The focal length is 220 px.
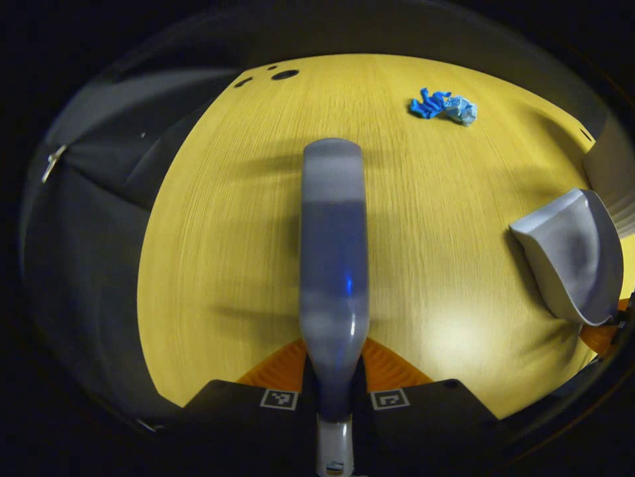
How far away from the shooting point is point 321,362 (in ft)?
0.307

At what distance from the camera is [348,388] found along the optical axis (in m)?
0.088

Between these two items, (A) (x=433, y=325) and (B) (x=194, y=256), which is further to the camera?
(B) (x=194, y=256)

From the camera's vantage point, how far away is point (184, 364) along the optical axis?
0.478ft

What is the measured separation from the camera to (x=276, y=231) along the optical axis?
16.8 cm

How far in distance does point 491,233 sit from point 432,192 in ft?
0.224

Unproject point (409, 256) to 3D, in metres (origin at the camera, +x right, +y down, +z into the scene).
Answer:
(0.069, 0.015, 0.147)

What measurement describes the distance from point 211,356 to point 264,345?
6.1 centimetres

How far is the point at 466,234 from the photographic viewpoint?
0.140 m

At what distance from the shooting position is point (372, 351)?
0.107 meters

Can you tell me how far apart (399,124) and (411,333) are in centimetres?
22.5

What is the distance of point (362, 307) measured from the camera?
0.101 metres

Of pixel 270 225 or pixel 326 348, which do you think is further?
pixel 270 225

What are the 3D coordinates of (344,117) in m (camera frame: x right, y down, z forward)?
(0.027, -0.151, 0.196)

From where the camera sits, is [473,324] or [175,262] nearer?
[473,324]

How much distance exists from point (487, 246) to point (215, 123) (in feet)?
1.209

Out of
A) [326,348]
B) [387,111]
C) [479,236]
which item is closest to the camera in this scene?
[326,348]

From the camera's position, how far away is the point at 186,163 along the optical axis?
0.223 meters

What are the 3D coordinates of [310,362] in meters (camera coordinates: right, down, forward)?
(-0.005, 0.078, 0.099)

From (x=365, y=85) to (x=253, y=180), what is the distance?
22.0cm

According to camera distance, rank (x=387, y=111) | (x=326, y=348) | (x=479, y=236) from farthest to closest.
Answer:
1. (x=387, y=111)
2. (x=479, y=236)
3. (x=326, y=348)

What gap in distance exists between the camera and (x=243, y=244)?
0.559 ft

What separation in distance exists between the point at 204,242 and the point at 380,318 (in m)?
0.169
